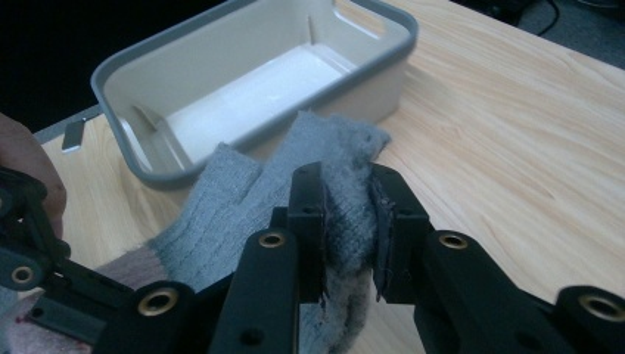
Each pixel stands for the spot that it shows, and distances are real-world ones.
- point (609, 288) ↔ point (156, 53) distance: 0.44 metres
- closer one (point (317, 73), point (606, 161)): Point (606, 161)
- depth at point (333, 75): 0.38 metres
- depth reading for point (572, 129): 0.30 metres
- point-to-point distance point (521, 220)–point (606, 161): 0.10 metres
- farthest of point (156, 53) and point (609, 288): Point (156, 53)
- point (521, 220) camera distance: 0.26 metres
